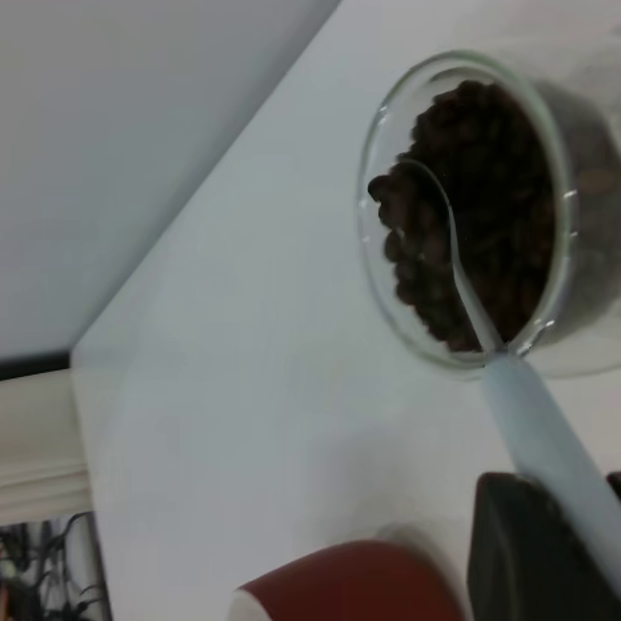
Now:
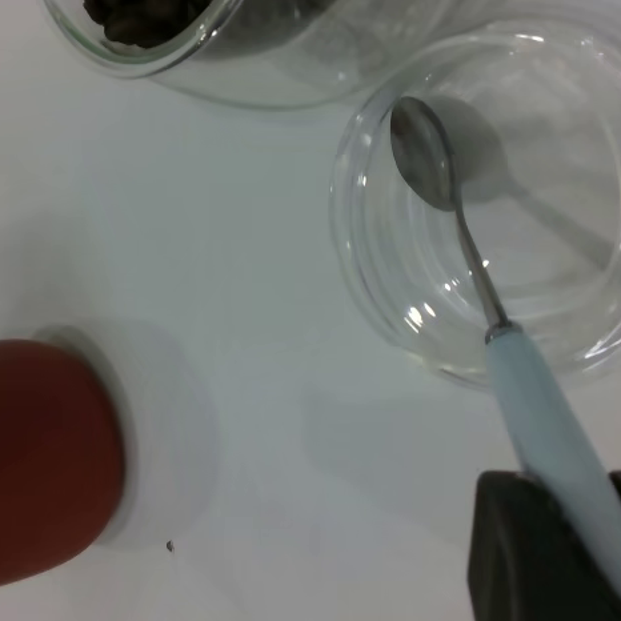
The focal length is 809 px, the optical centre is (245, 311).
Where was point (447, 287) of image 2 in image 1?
out of view
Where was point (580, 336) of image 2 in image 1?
out of view
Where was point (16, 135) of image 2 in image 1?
[343, 363]
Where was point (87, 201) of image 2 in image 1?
[409, 417]
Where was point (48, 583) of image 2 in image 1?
out of view
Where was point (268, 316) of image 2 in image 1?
hidden
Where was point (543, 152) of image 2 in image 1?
out of view
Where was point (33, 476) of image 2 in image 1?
out of view
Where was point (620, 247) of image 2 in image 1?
out of view
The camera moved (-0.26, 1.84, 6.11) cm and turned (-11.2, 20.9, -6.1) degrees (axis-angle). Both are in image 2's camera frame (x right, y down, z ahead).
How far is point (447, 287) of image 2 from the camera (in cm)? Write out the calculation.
Same point in image 1: out of view, so can't triangulate
Depth by eye: about 21.7 cm
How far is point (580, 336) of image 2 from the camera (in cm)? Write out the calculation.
Same point in image 1: out of view, so can't triangulate
Depth by eye: about 19.4 cm
